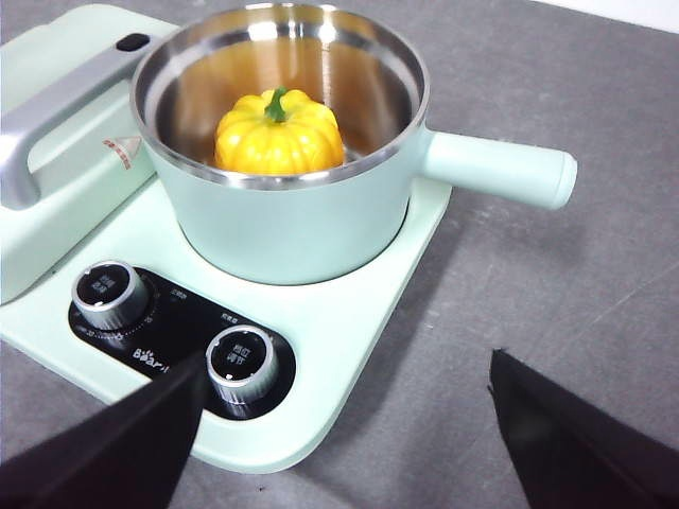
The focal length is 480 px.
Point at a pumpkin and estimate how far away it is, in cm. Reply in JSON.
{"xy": [279, 134], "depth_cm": 28.5}
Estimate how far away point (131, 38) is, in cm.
30.1
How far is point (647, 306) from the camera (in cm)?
33.9
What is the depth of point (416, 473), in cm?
27.1
